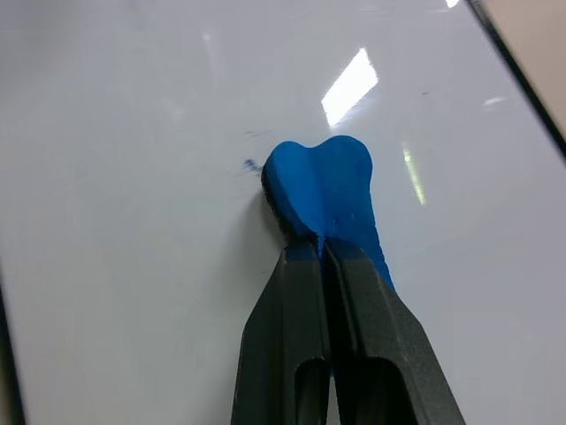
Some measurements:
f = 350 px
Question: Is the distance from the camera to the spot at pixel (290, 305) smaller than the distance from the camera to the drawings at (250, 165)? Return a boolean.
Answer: True

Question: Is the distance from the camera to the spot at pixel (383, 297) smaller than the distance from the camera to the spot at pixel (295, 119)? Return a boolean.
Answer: True

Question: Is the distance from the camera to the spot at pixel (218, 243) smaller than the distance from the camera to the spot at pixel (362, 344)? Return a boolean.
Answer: False

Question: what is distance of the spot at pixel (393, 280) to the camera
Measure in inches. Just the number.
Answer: 4.7

